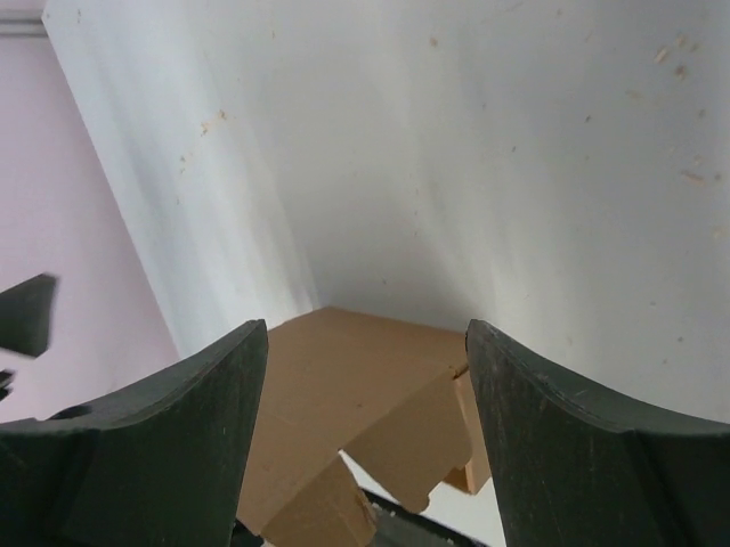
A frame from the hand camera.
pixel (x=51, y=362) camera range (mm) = 714
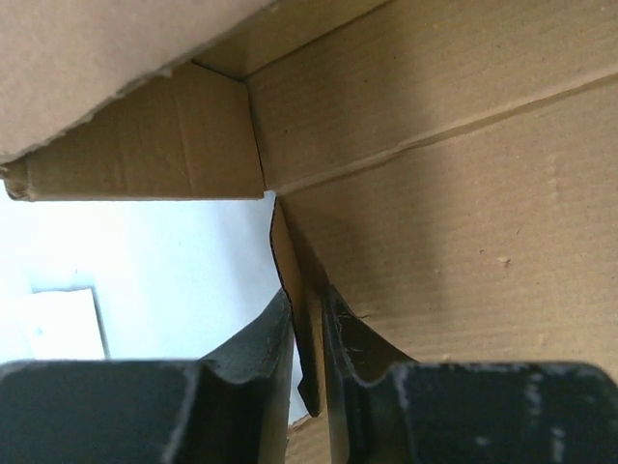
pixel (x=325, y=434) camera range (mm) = 167
